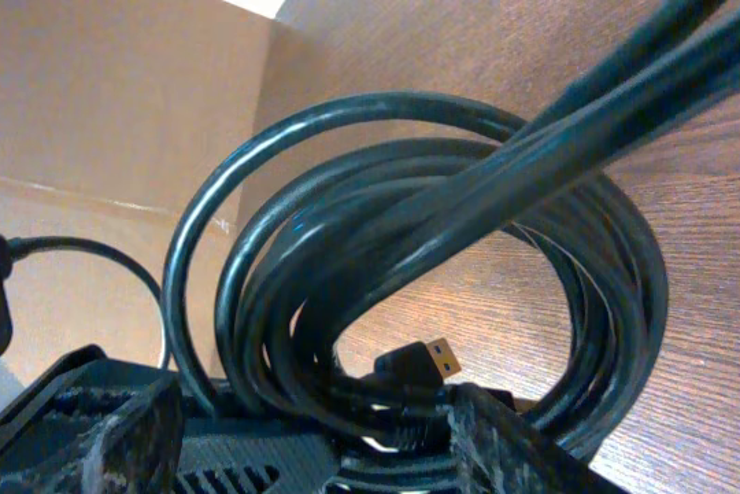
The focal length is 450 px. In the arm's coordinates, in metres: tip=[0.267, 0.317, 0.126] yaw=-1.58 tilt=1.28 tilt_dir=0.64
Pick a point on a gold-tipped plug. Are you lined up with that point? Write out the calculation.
Gold-tipped plug: pixel (426, 360)
Going straight down, the gripper lands at: (690, 427)
Error right in the picture ≈ -0.016 m
Error up in the picture ≈ 0.017 m
Picture right, in the arm's axes = (cos(yaw), sin(yaw)) = (cos(-1.58), sin(-1.58)) = (-0.009, -1.000)
Picture up, in the arm's axes = (-sin(yaw), cos(yaw)) = (1.000, -0.009)
Move = error right × picture right + error up × picture up = -0.016 × (-0.009, -1.000) + 0.017 × (1.000, -0.009) = (0.017, 0.016) m
Target = tip + move = (0.267, 0.317) + (0.017, 0.016) = (0.284, 0.333) m
Distance to move = √(0.017² + 0.016²) = 0.023 m
Lined up (within 0.02 m)? 0.023 ≥ 0.02, so no
